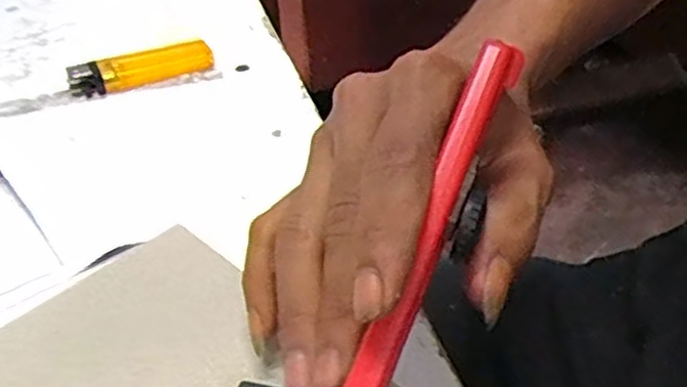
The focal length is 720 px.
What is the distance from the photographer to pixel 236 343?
255 millimetres

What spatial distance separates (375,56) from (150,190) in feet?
1.027

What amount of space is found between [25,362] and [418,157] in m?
0.161

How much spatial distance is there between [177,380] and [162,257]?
6.3 cm

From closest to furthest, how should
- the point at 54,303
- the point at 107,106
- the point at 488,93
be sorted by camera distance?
the point at 488,93 → the point at 54,303 → the point at 107,106

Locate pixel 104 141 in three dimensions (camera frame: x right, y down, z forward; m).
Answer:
(-0.146, -0.032, 0.441)

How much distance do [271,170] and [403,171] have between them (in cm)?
31.8

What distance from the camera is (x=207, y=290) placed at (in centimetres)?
27.8

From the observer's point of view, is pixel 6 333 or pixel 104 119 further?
pixel 104 119

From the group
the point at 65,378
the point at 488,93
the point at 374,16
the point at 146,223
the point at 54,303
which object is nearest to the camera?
the point at 488,93

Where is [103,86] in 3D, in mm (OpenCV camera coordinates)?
(-138, -62, 416)

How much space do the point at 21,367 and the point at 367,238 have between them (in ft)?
0.476

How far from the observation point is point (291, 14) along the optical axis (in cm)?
66.8

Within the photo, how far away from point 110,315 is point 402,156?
0.456 feet

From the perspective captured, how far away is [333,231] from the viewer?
0.216 m

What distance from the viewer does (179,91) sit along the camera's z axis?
42.5cm

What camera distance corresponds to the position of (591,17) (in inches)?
13.39

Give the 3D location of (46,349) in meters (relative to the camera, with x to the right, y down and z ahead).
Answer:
(-0.106, 0.056, 0.258)

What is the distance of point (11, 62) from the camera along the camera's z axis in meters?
0.465

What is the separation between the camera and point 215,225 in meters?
0.516

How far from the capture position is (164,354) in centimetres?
25.5

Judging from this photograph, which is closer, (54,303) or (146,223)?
(54,303)

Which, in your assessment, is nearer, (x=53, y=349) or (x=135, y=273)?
(x=53, y=349)
